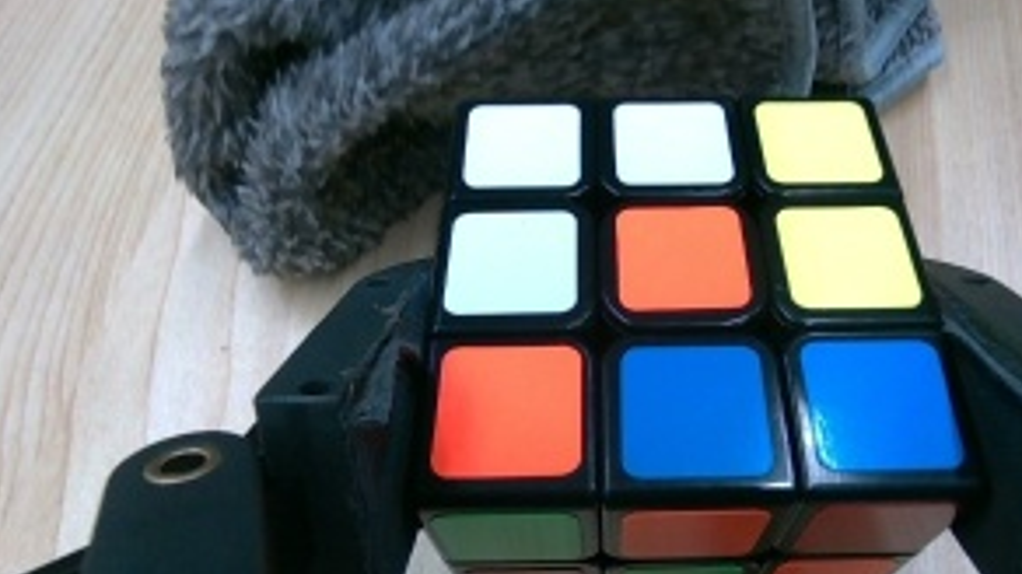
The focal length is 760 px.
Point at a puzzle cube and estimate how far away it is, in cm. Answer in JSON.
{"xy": [684, 355], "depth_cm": 8.0}
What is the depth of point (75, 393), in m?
0.16
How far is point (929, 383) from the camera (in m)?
0.08
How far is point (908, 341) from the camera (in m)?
0.08
